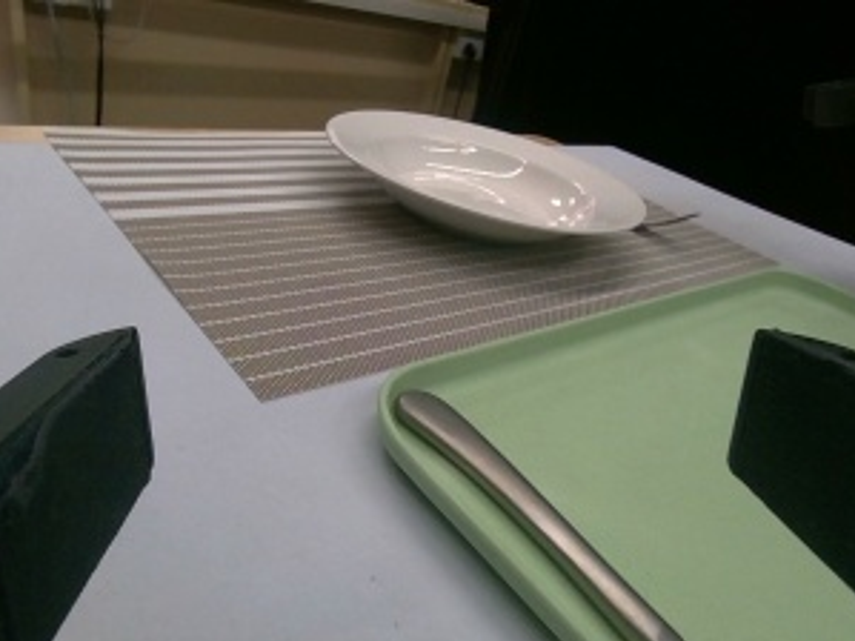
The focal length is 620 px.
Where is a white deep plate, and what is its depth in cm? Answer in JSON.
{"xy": [478, 178], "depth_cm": 47.0}
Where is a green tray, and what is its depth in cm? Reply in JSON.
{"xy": [599, 396], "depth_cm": 25.7}
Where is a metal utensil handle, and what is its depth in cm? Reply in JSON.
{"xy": [427, 413], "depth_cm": 21.2}
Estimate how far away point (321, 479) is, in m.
0.19
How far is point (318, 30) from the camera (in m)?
1.69
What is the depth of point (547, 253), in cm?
39.2
